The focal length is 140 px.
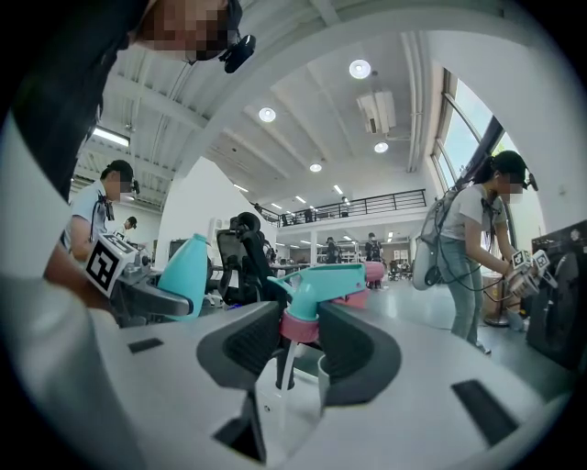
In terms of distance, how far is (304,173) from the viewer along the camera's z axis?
7163mm

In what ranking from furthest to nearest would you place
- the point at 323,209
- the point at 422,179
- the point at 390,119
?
the point at 323,209 → the point at 422,179 → the point at 390,119

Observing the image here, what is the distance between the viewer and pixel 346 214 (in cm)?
613.7

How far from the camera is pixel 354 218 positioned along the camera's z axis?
563.8 centimetres

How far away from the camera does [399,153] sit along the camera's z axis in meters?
4.578

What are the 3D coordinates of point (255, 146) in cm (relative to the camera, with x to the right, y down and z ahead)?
(-191.8, -381.9, 535.7)

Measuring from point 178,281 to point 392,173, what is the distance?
7.140 metres

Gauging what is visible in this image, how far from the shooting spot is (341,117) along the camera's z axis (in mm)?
3831

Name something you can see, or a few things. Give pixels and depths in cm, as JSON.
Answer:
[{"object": "bottle", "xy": [188, 266], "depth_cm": 17.5}]

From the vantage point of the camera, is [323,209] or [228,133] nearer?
[228,133]

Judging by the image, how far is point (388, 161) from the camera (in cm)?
517.5

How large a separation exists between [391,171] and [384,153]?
32.94 inches

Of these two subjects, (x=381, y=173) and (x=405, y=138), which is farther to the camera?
(x=381, y=173)

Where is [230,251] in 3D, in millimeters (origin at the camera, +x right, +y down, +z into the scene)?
(-649, 168, 1230)

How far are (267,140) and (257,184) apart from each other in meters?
2.914

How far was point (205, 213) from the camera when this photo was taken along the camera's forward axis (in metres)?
3.206

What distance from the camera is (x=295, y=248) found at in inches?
295.08

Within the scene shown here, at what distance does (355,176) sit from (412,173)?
2564 mm
